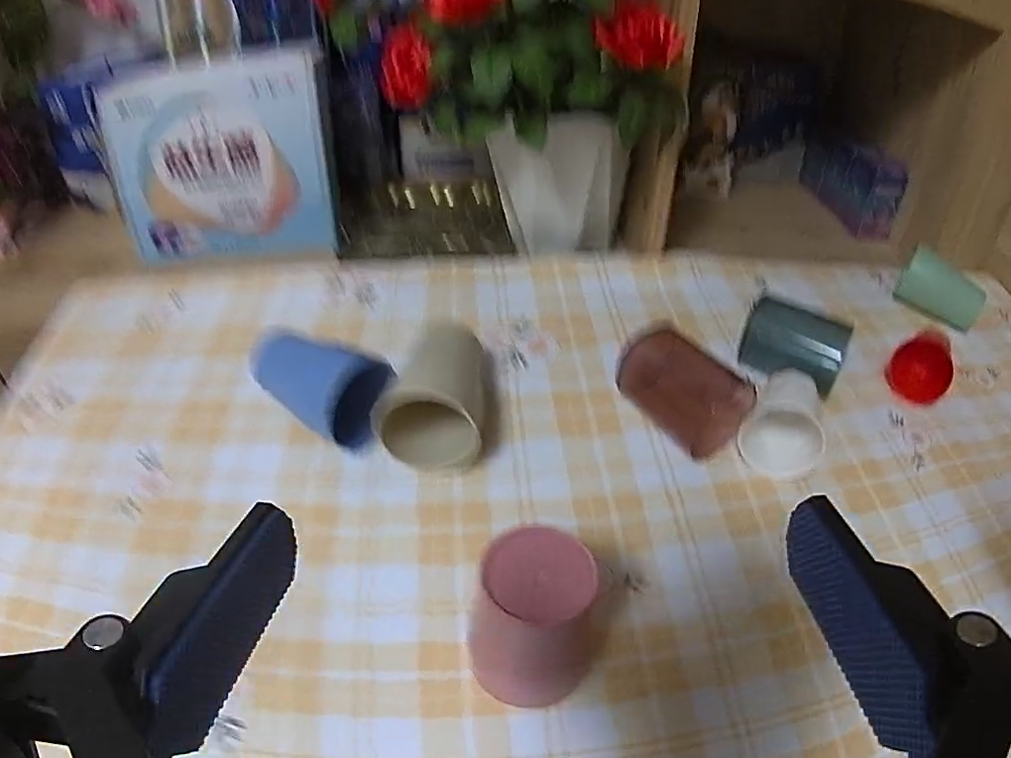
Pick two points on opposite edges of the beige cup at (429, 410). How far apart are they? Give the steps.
Real size ~ 11.2 cm
Endpoints: (429, 326), (429, 472)
Size in pixels = 472 - 326 = 146 px
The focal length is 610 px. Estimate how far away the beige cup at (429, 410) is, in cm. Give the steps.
Distance from the camera = focal length * real size / size in pixels = 610 * 11.2 / 146 = 46.8 cm
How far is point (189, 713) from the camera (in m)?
0.06
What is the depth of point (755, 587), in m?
0.36
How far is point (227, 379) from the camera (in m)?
0.49
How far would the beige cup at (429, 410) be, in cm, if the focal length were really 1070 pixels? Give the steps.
Distance from the camera = focal length * real size / size in pixels = 1070 * 11.2 / 146 = 82.1 cm
